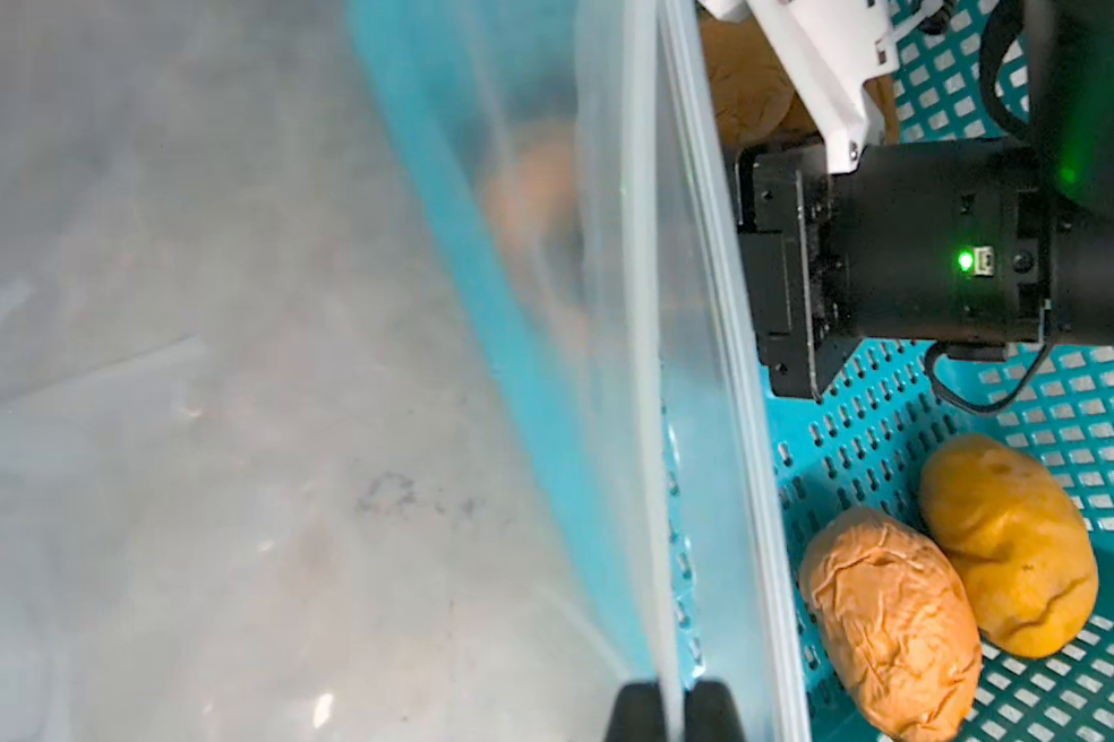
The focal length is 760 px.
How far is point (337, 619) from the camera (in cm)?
27.1
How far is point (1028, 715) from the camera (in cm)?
30.5
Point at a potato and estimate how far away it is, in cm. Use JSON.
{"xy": [877, 580], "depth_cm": 29.9}
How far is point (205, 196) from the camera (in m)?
0.277
